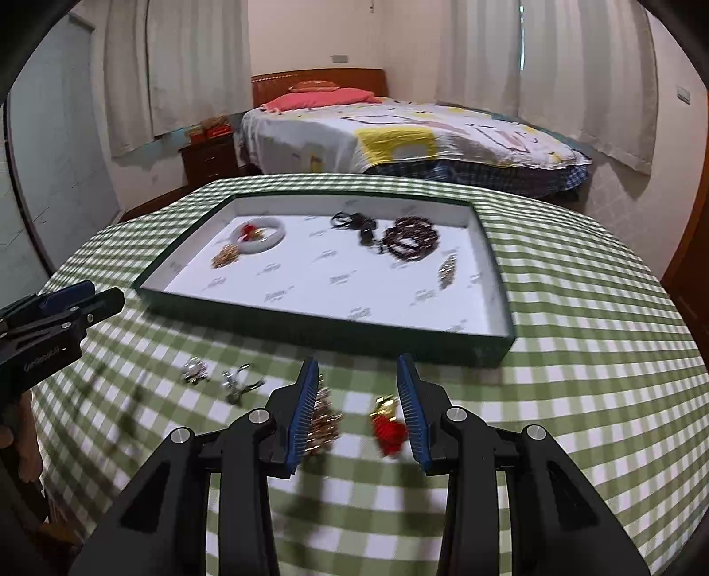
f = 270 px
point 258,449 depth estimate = 6 cm.
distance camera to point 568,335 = 19 cm.
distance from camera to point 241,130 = 191 cm.
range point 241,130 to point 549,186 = 234 cm.
